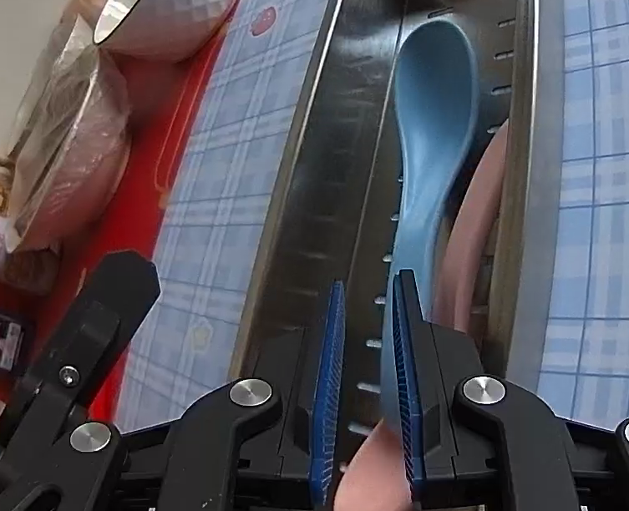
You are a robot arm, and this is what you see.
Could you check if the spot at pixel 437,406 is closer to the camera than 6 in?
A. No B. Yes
B
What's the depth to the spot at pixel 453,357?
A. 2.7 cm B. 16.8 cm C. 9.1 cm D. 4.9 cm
C
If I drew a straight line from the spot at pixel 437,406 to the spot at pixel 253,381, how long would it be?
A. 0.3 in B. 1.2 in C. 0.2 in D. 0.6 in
B
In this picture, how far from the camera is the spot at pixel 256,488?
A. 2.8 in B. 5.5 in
A
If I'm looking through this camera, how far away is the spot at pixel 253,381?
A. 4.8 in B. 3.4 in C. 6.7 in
B
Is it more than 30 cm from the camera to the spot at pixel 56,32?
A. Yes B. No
A
